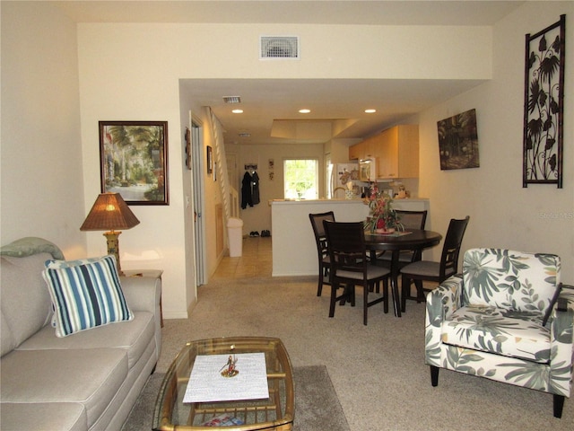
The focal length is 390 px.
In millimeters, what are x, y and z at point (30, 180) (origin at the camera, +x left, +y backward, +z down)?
(1688, -2604, -228)

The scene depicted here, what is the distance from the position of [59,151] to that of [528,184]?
12.3 ft

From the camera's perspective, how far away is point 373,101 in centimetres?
466

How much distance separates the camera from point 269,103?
4664 millimetres

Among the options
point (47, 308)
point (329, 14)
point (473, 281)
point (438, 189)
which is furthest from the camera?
point (438, 189)

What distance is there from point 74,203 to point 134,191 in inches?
19.8

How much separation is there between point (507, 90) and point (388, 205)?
4.76ft

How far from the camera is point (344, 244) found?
3.51 meters

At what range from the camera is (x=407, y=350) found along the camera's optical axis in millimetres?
2928

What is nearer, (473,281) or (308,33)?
(473,281)

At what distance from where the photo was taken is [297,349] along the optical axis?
297 cm

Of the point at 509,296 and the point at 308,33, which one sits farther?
the point at 308,33

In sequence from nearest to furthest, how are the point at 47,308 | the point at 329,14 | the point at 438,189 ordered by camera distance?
1. the point at 47,308
2. the point at 329,14
3. the point at 438,189

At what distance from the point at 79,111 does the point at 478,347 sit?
3596 mm

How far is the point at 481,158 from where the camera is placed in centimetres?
395

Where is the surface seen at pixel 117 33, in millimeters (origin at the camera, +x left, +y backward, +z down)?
(1493, -3486, -1603)

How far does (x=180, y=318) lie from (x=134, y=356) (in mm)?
1676

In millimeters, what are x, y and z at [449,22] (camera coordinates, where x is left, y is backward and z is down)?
(-1465, -3553, -1731)

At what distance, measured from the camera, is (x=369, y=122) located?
20.5 feet

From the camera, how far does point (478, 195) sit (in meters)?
4.03

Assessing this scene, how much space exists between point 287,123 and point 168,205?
535 cm

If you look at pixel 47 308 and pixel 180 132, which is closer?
pixel 47 308

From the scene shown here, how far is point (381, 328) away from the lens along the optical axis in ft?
11.1
